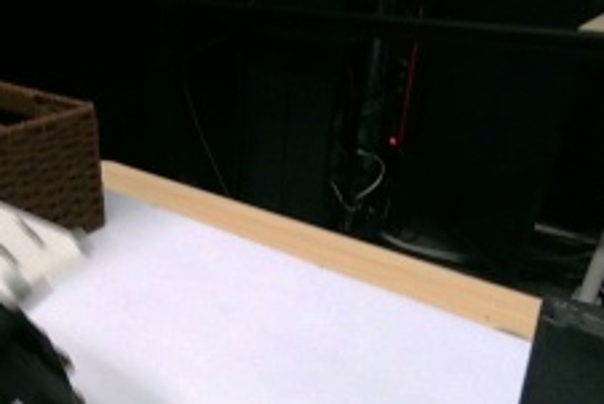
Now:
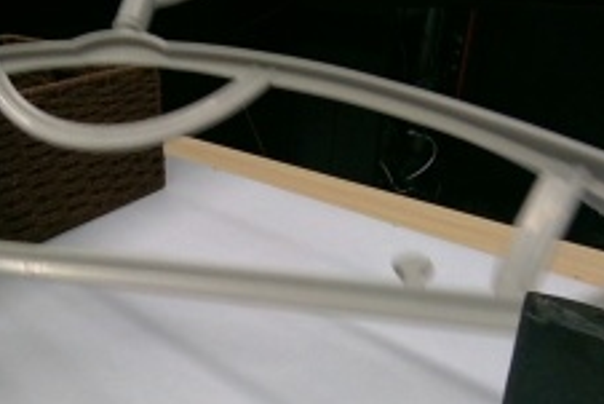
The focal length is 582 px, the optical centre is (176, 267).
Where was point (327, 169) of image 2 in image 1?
[279, 188]
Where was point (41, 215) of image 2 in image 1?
out of view
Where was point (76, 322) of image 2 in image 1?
hidden
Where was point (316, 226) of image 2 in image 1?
[249, 268]
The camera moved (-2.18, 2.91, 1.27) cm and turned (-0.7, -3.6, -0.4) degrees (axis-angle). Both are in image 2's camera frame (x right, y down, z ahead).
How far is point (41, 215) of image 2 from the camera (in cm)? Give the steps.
Match in image 1: out of view, so can't triangulate
Depth by eye ≈ 47.0 cm
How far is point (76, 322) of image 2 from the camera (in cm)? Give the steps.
Match in image 1: hidden, so can't triangulate
Depth by eye ≈ 38.4 cm
